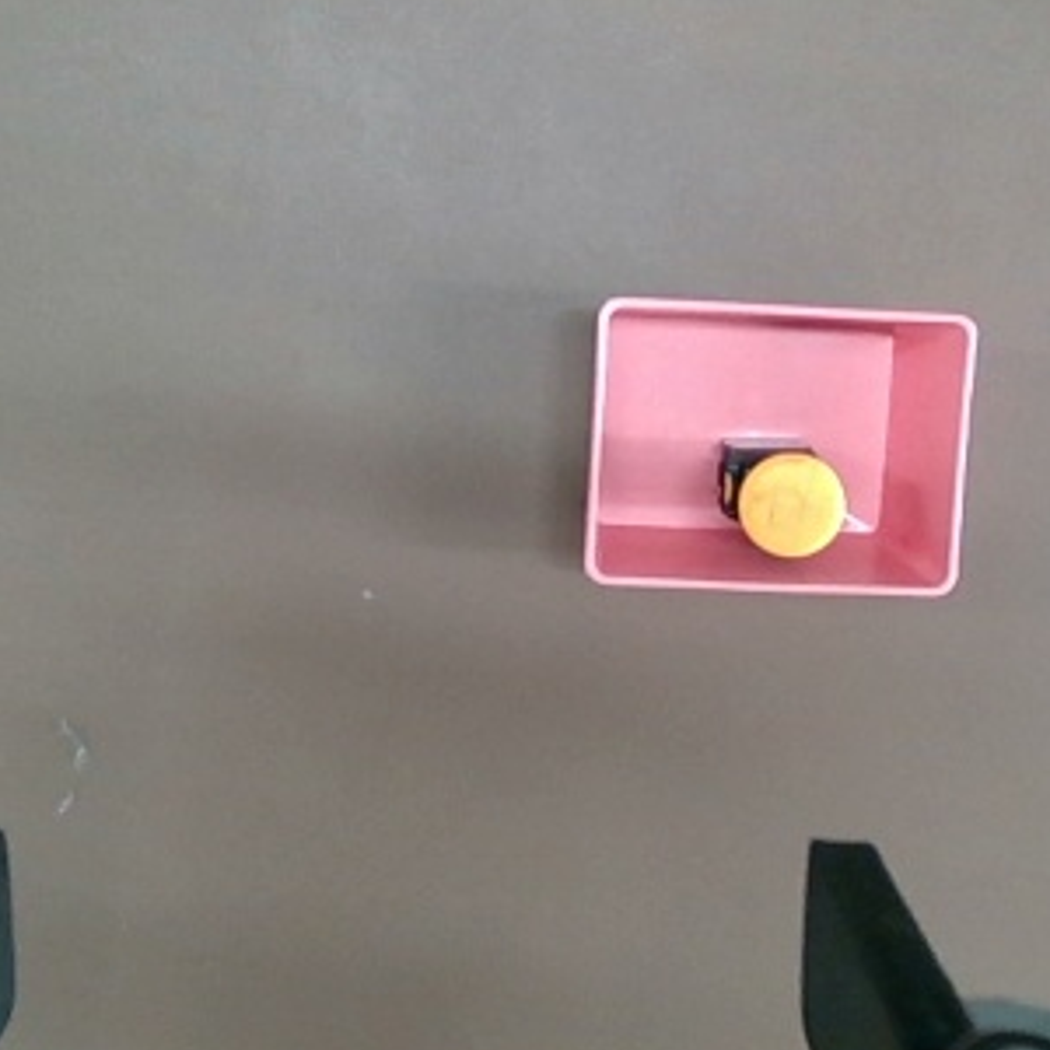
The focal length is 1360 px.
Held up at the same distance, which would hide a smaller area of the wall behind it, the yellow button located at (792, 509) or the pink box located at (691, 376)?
the yellow button
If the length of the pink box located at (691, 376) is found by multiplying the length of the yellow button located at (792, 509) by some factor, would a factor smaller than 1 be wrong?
yes
